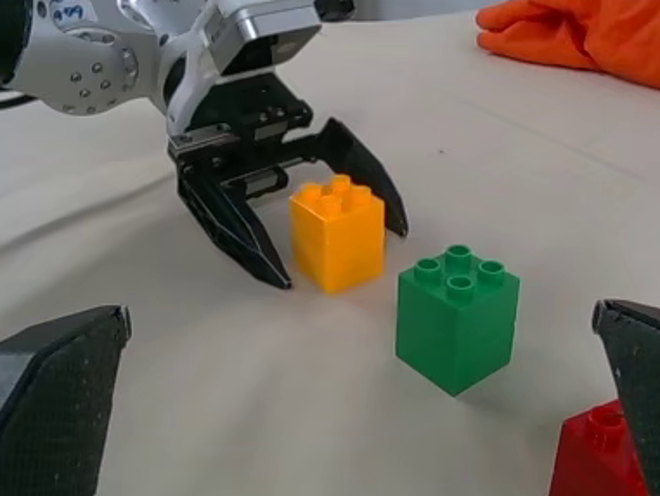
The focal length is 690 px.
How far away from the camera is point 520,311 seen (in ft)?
0.954

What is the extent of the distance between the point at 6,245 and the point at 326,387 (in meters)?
0.203

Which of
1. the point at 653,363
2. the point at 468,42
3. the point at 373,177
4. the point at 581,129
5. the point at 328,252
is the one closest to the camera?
the point at 653,363

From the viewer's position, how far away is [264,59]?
316 millimetres

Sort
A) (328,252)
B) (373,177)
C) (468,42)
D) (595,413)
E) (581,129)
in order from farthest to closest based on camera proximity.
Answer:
(468,42) → (581,129) → (373,177) → (328,252) → (595,413)

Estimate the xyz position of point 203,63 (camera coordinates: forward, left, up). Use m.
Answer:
(0.316, 0.058, 0.085)

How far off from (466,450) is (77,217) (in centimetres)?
25.5

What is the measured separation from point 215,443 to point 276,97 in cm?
18.7

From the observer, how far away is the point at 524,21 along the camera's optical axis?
0.658 m

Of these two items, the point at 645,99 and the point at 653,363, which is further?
the point at 645,99

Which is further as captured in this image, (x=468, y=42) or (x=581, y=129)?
(x=468, y=42)

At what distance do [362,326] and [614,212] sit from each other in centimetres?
17.2

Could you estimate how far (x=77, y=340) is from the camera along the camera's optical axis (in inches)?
3.21

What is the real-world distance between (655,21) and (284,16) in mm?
398

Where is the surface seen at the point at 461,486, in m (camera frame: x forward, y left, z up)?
(0.210, -0.041, -0.074)

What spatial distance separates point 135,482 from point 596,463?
0.455 feet

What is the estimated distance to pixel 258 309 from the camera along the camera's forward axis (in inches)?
11.69

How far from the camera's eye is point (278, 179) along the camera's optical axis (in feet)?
1.208

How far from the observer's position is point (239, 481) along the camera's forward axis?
0.215m

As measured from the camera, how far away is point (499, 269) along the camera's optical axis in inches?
9.67

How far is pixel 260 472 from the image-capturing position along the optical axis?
218mm

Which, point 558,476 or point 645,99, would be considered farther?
point 645,99

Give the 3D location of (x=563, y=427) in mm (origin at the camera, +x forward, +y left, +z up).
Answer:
(182, -63, -48)
